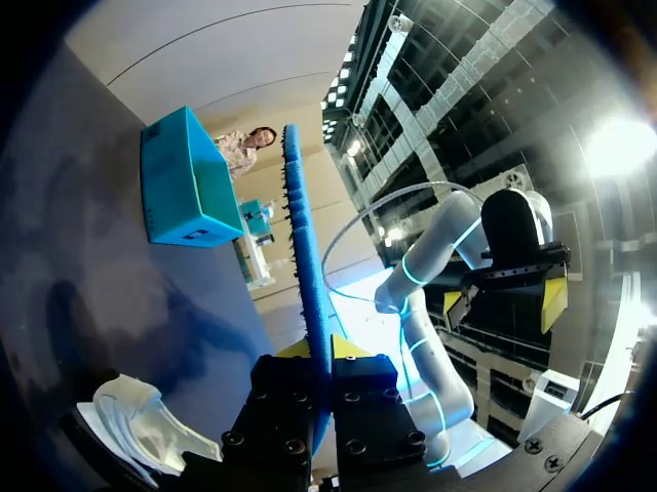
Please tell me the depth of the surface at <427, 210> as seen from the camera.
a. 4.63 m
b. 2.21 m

a

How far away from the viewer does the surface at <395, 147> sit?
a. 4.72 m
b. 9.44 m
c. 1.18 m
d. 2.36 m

a

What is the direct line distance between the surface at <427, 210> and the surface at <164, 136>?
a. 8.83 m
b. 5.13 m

b

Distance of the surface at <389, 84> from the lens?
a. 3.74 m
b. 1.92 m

a

